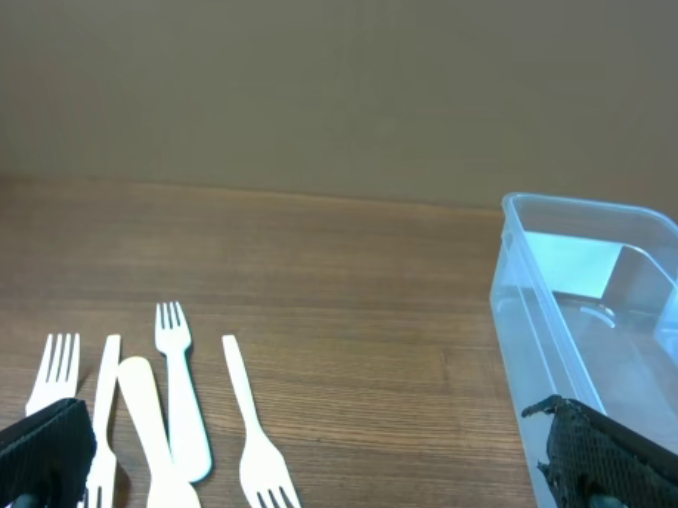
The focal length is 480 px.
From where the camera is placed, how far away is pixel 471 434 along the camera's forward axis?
12.18 inches

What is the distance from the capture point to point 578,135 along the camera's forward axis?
575 millimetres

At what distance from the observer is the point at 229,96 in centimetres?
56.2

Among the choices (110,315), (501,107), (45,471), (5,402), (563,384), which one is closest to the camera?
(45,471)

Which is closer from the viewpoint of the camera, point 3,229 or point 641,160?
point 3,229

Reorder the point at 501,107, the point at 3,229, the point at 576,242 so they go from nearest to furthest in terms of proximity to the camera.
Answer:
the point at 576,242 → the point at 3,229 → the point at 501,107

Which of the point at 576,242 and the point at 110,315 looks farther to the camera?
the point at 576,242

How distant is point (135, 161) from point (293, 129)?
211 mm

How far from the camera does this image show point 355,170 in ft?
1.989

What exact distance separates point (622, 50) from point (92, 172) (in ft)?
2.124

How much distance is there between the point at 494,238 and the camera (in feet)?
1.828

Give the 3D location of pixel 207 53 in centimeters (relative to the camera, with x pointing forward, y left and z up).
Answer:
(53.9, 15.0, 22.8)

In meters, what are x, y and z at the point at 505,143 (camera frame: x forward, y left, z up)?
(0.584, -0.201, 0.133)

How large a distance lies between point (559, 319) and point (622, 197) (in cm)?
45.2

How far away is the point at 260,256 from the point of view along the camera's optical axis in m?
0.479

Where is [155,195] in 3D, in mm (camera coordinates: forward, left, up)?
(586, 227, 72)

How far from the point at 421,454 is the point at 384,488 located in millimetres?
35

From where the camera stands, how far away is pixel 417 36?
20.60 inches

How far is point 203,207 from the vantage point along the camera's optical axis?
0.567m

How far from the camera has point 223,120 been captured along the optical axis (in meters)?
0.577

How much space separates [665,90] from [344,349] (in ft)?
1.572

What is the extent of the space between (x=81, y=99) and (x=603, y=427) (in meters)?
0.642

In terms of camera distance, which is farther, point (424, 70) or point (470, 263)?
point (424, 70)
